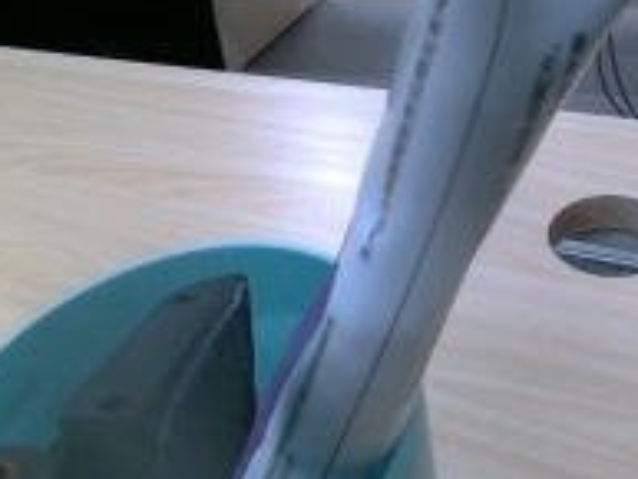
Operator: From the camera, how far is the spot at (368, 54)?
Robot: approximately 1.86 meters
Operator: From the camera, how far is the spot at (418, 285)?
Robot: approximately 0.09 meters
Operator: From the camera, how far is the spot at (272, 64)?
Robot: approximately 1.94 meters
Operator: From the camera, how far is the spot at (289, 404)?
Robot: approximately 0.09 meters
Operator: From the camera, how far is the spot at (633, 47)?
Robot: approximately 1.34 meters
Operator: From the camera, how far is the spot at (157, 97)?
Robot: approximately 0.46 meters
